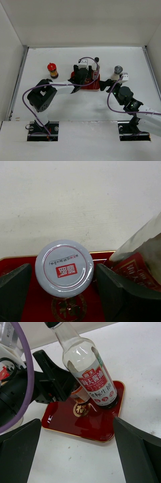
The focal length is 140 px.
the white-lidded jar located at (64, 260) approach depth from fingertips = 0.6 cm
the red label located at (135, 272) from gripper fingertips = 7.1 cm
the red tray located at (7, 267) fingertip range = 12.5 cm
